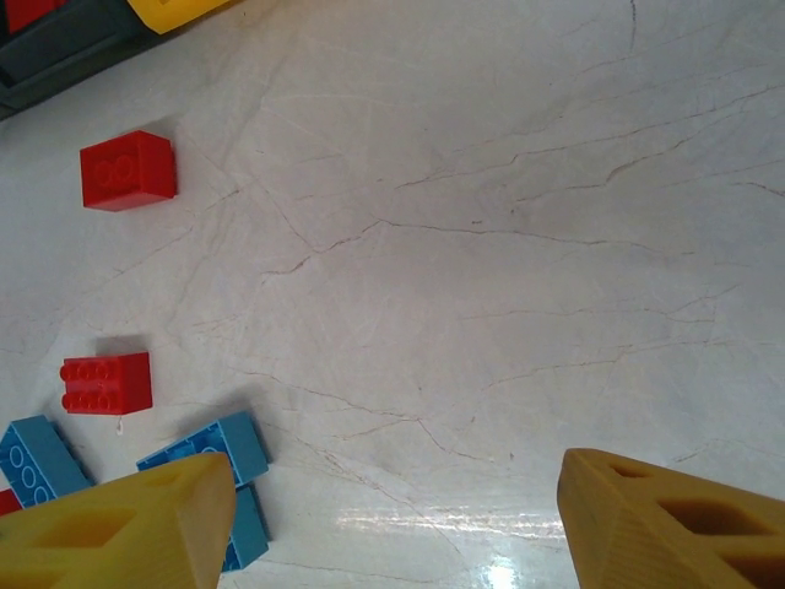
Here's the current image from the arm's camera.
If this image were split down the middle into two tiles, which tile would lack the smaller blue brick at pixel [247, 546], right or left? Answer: right
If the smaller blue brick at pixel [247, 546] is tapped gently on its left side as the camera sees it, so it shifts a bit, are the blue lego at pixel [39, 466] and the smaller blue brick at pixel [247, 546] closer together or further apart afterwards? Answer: further apart
